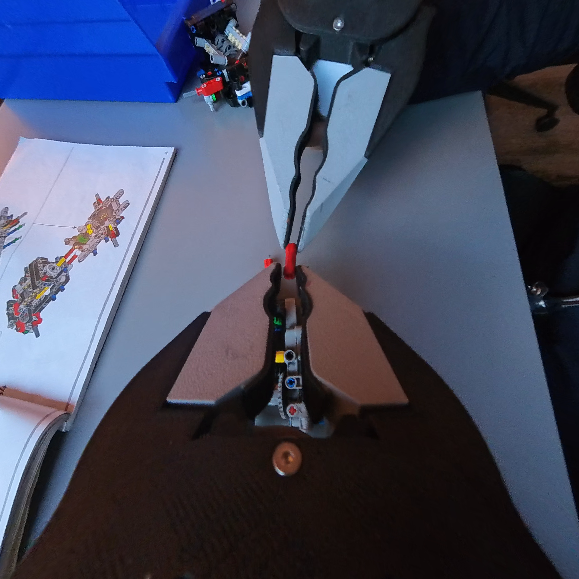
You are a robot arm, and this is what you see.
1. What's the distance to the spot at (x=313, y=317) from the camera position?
about 3.7 in
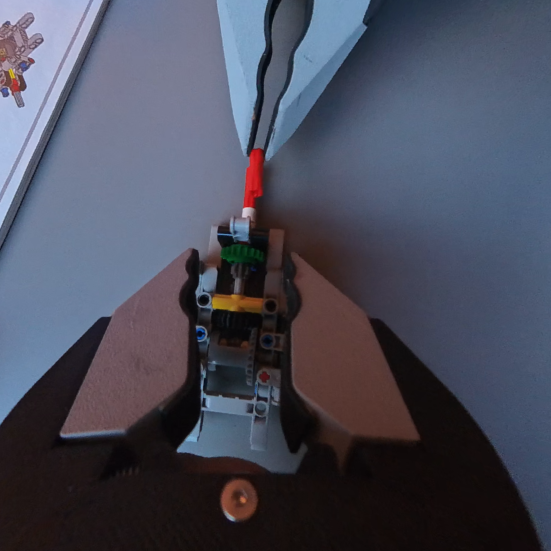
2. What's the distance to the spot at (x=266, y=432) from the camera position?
about 5.8 in
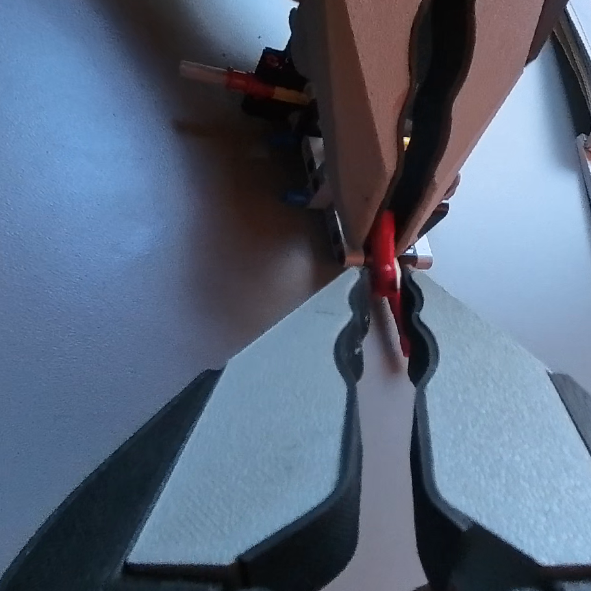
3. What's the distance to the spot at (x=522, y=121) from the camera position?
about 10.8 in
